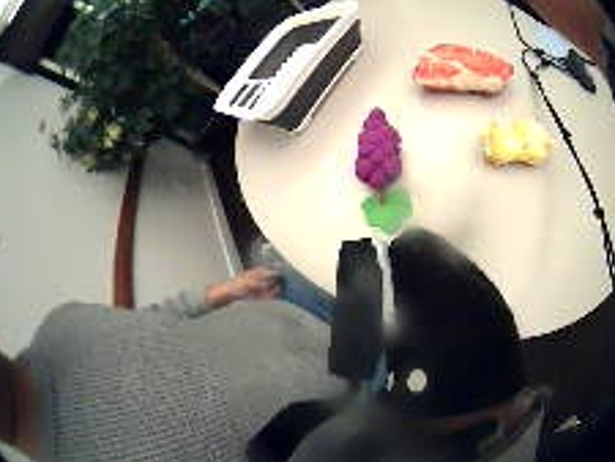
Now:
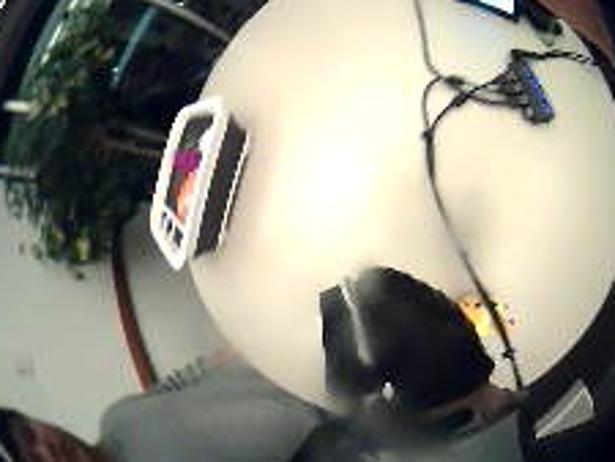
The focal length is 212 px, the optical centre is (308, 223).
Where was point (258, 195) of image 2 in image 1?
[361, 91]
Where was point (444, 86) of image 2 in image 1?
[533, 53]
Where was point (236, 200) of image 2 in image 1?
[329, 97]
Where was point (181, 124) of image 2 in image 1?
[286, 29]
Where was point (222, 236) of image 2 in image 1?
[305, 122]
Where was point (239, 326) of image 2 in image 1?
[292, 222]
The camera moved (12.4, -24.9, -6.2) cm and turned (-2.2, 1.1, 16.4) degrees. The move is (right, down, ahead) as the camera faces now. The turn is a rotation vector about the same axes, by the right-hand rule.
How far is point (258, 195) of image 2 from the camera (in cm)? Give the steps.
In image 1: (361, 91)
Lens distortion: too large to triangulate
Depth by eye ≈ 44.1 cm
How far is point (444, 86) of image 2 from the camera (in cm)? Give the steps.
In image 1: (533, 53)
Lens distortion: too large to triangulate
Depth by eye ≈ 24.2 cm
